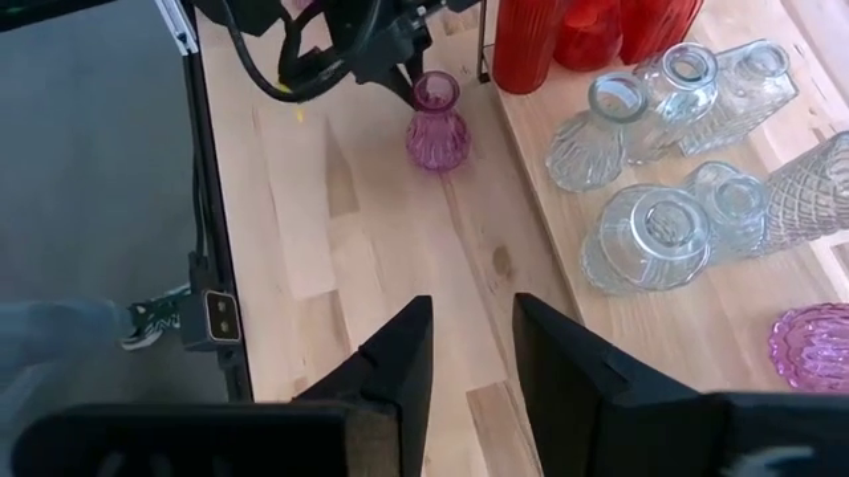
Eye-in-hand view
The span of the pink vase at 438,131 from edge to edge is 49 mm.
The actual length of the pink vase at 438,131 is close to 90 mm.
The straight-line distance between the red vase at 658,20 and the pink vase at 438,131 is 213 mm.
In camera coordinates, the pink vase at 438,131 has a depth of 399 mm.
